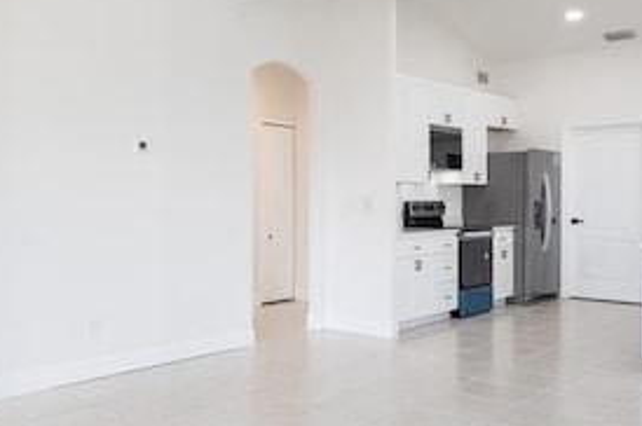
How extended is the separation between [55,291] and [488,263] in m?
4.94

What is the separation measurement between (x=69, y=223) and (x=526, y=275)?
18.5 ft

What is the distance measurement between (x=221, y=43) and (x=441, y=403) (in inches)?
123

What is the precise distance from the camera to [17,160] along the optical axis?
13.4 ft

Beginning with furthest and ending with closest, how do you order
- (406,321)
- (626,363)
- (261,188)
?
(261,188)
(406,321)
(626,363)

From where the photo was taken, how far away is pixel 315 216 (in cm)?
674

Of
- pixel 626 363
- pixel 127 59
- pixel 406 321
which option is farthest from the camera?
pixel 406 321

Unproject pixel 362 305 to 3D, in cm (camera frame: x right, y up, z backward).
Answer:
(32, -83, -649)

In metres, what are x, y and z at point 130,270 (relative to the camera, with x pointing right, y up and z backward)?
(-1.37, -0.41, -4.86)

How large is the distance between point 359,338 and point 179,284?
1803mm

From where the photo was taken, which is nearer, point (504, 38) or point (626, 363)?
point (626, 363)

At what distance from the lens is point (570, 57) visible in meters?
8.99

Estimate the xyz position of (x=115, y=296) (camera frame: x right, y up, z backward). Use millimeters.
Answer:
(-1447, -589, -4752)

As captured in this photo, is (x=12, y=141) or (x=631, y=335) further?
(x=631, y=335)

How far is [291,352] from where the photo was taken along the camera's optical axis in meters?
5.66

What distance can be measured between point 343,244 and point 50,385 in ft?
10.2

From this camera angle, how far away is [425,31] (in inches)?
308

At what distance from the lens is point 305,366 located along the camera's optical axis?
5.22m

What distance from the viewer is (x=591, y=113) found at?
29.1 feet

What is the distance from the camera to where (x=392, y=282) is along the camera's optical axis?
6346 mm

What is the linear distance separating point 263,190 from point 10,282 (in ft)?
13.9

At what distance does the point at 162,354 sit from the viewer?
16.7 feet
